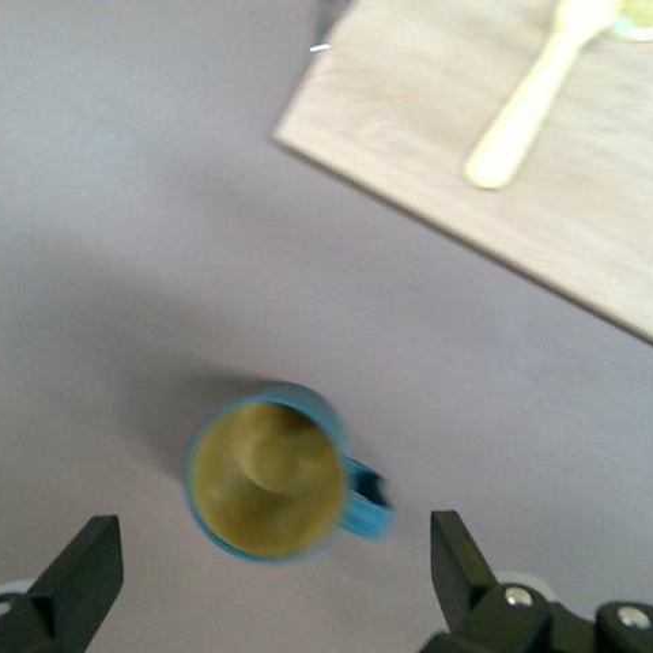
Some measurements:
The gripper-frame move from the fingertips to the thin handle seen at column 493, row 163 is 123 mm right, 142 mm up and 175 mm forward.
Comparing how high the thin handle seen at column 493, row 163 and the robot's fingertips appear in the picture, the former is higher.
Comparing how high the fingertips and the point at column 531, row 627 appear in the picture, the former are higher.
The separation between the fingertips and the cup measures 184 mm.
